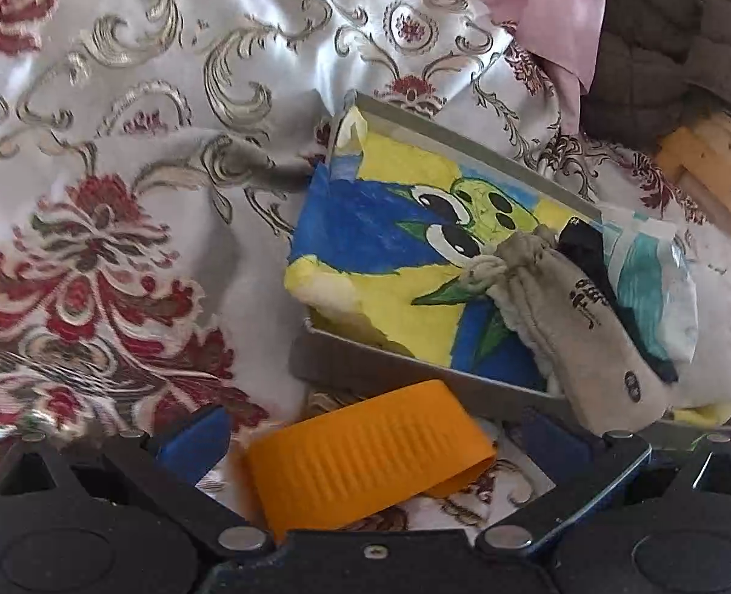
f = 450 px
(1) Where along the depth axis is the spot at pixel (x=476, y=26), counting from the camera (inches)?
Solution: 17.3 inches
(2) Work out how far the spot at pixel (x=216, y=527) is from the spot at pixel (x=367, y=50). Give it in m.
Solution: 0.412 metres
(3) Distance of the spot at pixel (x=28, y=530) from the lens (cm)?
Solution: 5.0 centimetres
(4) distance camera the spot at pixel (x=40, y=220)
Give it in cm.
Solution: 16.3 centimetres
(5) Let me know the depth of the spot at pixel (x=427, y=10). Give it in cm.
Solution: 43.2 centimetres
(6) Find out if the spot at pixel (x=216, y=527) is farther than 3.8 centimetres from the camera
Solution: Yes
